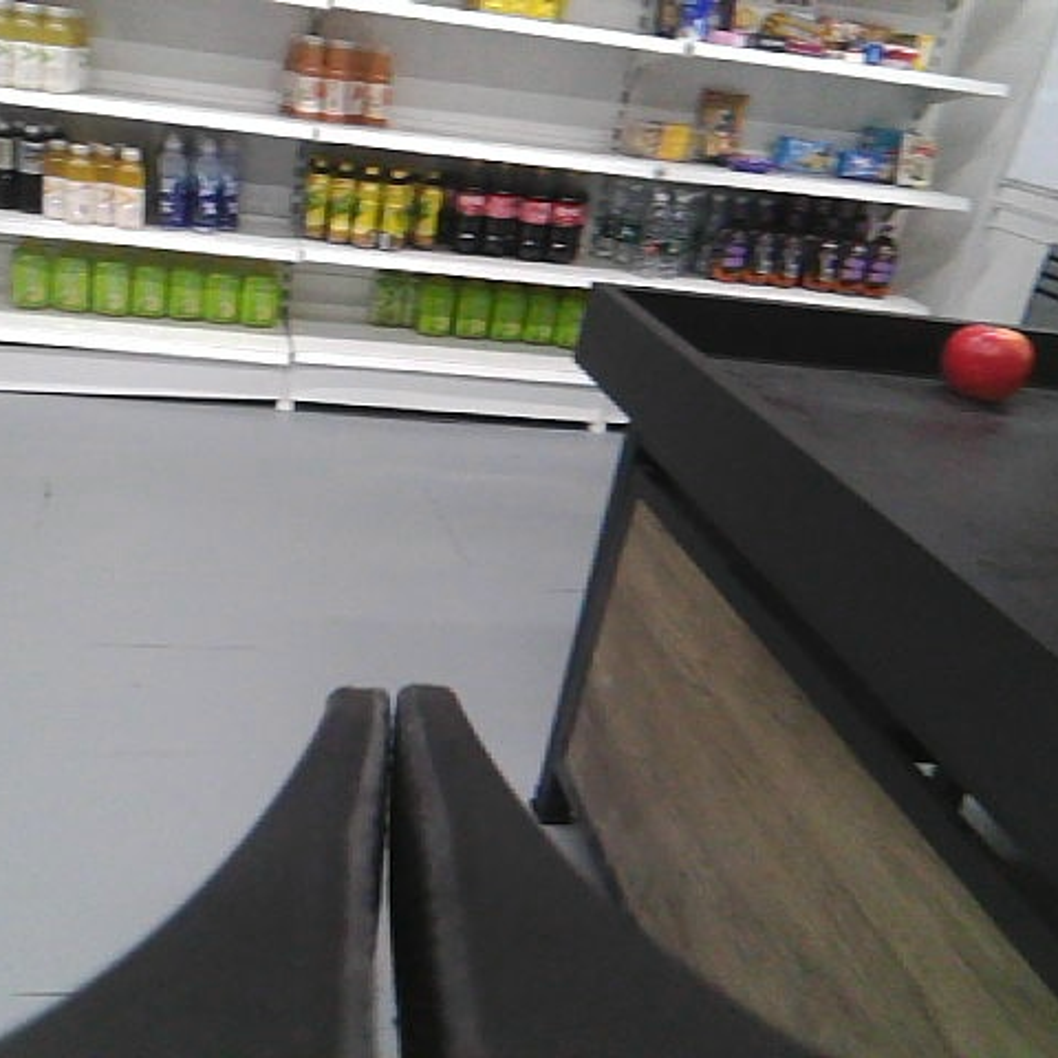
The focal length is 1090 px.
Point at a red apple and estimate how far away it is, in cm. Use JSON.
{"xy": [986, 362], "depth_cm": 127.6}
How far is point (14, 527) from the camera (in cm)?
215.0
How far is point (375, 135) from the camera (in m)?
2.806
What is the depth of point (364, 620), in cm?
199.3
